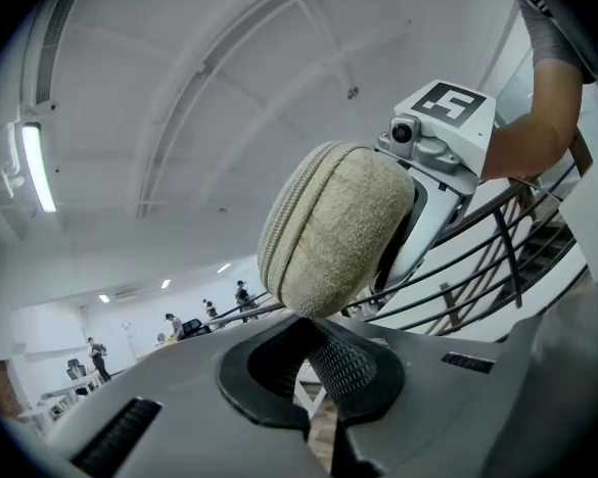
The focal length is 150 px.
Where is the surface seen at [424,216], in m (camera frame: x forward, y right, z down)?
(0.107, 0.105, -0.019)

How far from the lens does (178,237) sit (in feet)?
11.337

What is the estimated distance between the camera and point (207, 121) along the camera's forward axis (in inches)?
79.84

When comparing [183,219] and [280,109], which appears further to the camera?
[183,219]

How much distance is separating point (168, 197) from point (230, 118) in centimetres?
229.1

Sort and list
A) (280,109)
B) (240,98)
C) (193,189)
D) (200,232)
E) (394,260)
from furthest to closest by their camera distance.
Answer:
(200,232)
(193,189)
(280,109)
(240,98)
(394,260)

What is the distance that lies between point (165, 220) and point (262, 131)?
3.229 meters

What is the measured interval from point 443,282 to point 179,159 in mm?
5473

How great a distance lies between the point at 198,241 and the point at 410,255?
4.746 metres

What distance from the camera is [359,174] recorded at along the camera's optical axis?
3.22 inches

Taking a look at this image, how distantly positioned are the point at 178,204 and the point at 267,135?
9.058 feet

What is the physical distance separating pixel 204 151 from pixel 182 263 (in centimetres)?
264.1

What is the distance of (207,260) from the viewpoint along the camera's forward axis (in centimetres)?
391.6

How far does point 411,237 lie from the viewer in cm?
10.8

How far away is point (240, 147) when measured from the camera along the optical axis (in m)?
2.876

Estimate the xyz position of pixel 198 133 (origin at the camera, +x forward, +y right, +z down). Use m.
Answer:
(2.142, -1.772, -1.845)

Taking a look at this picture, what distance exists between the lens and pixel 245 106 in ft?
6.986

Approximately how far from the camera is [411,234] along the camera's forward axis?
0.108m

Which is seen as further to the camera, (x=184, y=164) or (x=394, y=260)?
(x=184, y=164)

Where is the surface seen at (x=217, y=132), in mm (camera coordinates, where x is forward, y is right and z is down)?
(2323, -1510, -1945)

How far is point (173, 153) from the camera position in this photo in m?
2.180

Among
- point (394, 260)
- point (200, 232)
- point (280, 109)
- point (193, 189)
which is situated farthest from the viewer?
point (200, 232)

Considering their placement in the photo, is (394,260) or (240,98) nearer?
(394,260)
